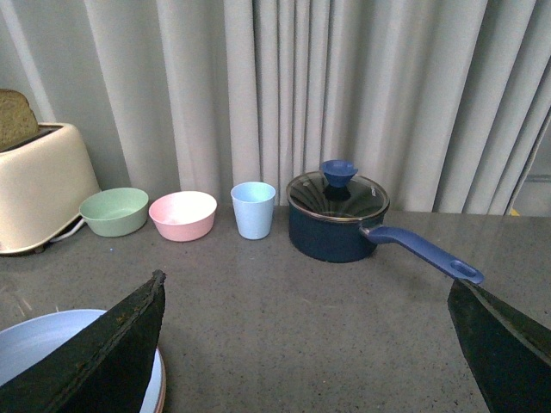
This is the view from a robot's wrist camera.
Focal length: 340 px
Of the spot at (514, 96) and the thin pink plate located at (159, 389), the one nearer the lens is the thin pink plate located at (159, 389).
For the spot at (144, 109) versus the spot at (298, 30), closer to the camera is the spot at (298, 30).
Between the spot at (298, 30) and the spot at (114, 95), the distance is 34 cm.
